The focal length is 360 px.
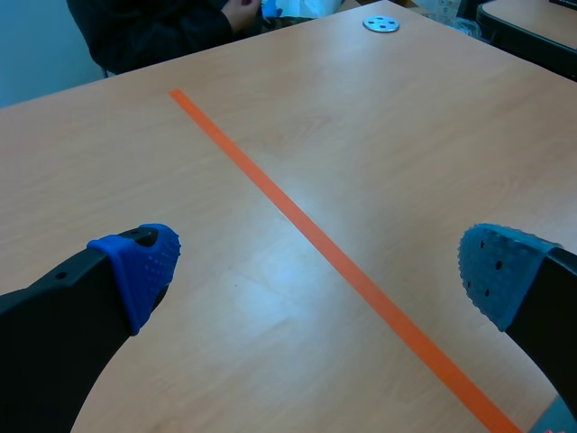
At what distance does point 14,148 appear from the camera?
17.13 inches

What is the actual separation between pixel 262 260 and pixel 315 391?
0.420ft

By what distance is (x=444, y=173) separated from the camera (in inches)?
16.77

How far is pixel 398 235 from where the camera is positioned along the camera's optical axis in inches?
14.56

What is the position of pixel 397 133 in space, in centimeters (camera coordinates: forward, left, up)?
(46.6, -13.9, 11.8)

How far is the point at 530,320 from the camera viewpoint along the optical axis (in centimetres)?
8.7

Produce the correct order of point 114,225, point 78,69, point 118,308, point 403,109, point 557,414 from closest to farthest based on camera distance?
1. point 118,308
2. point 557,414
3. point 114,225
4. point 403,109
5. point 78,69

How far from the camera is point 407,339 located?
12.04 inches

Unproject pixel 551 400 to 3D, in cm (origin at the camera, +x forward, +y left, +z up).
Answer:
(28.0, -20.7, -14.1)

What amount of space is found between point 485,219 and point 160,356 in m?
0.354

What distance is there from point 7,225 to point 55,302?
38.7 cm

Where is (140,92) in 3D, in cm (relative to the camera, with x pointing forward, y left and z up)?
(50.6, 21.8, 18.8)

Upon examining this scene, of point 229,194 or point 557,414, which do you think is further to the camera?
point 229,194

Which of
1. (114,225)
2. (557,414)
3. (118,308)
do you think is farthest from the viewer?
(114,225)

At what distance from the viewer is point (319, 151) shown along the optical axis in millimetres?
441

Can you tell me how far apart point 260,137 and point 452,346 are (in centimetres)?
31.8

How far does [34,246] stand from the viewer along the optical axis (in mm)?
351

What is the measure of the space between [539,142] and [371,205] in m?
0.269

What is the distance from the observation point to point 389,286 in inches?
13.21

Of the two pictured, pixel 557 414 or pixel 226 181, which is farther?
pixel 226 181

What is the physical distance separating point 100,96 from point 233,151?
22.9cm

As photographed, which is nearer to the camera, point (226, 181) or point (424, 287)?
point (424, 287)

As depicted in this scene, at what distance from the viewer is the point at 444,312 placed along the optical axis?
0.321m
